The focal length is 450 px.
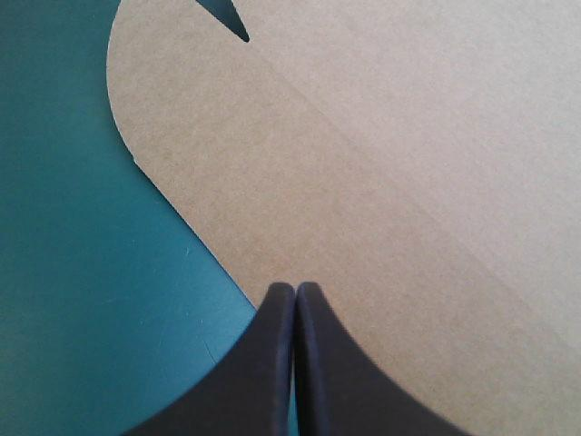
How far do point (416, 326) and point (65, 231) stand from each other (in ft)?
0.65

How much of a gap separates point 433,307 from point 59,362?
0.19 meters

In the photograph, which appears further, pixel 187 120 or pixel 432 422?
pixel 187 120

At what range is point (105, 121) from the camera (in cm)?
28.2

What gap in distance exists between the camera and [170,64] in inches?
11.23

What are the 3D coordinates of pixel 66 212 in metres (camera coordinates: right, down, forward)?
(-0.128, 0.009, 0.260)

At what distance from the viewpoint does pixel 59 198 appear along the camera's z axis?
26.4cm

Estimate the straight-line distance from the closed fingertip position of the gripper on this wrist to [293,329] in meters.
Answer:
0.02

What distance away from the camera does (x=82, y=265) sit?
248 millimetres

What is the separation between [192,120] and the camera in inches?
10.67

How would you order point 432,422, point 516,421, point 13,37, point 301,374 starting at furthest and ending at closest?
point 13,37 → point 516,421 → point 301,374 → point 432,422

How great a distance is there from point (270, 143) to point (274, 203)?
3.8 cm

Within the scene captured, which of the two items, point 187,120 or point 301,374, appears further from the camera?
point 187,120

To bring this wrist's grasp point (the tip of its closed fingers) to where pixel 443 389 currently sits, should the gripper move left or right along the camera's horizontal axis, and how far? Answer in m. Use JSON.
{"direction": "right", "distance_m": 0.072}

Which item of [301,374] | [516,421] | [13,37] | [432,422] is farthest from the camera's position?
[13,37]

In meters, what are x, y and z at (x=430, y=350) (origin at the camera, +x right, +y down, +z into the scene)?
(0.069, 0.075, 0.222)

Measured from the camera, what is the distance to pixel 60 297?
0.24 metres

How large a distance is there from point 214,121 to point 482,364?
194 millimetres

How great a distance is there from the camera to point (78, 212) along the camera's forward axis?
0.852 ft

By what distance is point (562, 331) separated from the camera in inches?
8.83

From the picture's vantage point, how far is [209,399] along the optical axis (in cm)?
6.8

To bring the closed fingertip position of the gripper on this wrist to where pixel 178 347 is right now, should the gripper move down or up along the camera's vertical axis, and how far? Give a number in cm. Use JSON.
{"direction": "down", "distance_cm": 4.4}

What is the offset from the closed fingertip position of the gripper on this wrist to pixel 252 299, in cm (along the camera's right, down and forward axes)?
(-2.0, 2.1, 11.2)

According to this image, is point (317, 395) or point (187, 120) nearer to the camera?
point (317, 395)

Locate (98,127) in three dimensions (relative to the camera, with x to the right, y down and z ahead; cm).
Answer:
(-11.9, -4.3, 28.0)

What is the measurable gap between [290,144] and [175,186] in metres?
0.07

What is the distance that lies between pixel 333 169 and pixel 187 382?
0.14 m
